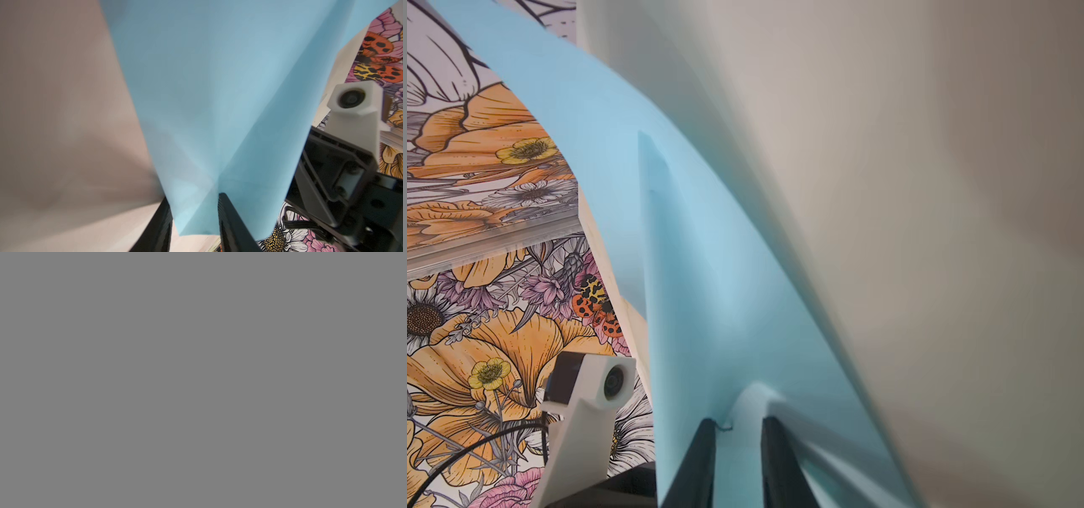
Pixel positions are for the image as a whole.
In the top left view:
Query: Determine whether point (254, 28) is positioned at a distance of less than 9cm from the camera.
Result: Yep.
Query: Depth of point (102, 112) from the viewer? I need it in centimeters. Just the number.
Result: 4.7
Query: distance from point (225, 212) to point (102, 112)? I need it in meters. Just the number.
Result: 0.073
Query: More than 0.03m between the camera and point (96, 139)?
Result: Yep.
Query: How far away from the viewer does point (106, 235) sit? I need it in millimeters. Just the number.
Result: 79
